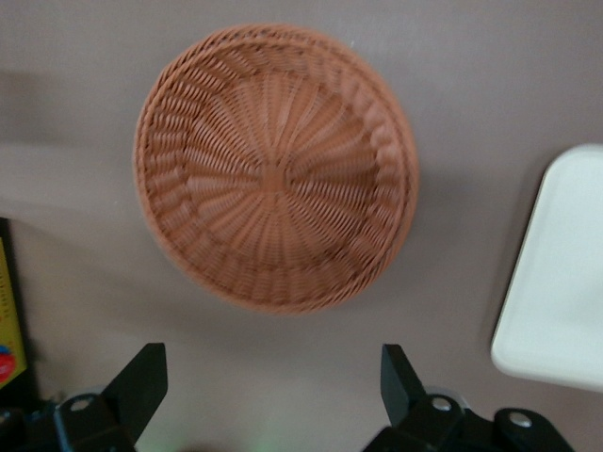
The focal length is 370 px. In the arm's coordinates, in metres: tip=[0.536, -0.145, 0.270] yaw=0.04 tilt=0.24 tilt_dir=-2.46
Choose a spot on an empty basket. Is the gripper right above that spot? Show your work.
Empty basket: pixel (273, 180)
Where the gripper would land: (336, 207)
Error right in the image ~ -0.073 m
Error up in the image ~ 0.028 m
Image right, in the arm's axes = (cos(yaw), sin(yaw)) = (cos(0.04), sin(0.04)) = (0.999, 0.040)
Image up, in the arm's axes = (-sin(yaw), cos(yaw)) = (-0.040, 0.999)
Move = error right * image right + error up * image up = -0.073 * (0.999, 0.040) + 0.028 * (-0.040, 0.999) = (-0.074, 0.025) m
Target = tip + move = (0.536, -0.145) + (-0.074, 0.025) = (0.462, -0.120) m
Length of the move = sqrt((-0.074)**2 + 0.025**2) = 0.078 m
Lined up (within 0.02 m)? 0.078 >= 0.02, so no
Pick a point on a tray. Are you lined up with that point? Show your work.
Tray: pixel (557, 311)
Where the gripper would land: (336, 207)
Error right in the image ~ 0.249 m
Error up in the image ~ -0.115 m
Image right, in the arm's axes = (cos(yaw), sin(yaw)) = (cos(0.04), sin(0.04)) = (0.999, 0.040)
Image up, in the arm's axes = (-sin(yaw), cos(yaw)) = (-0.040, 0.999)
Move = error right * image right + error up * image up = 0.249 * (0.999, 0.040) + (-0.115) * (-0.040, 0.999) = (0.253, -0.105) m
Target = tip + move = (0.536, -0.145) + (0.253, -0.105) = (0.789, -0.250) m
Length of the move = sqrt(0.253**2 + (-0.105)**2) = 0.274 m
Lined up (within 0.02 m)? 0.274 >= 0.02, so no
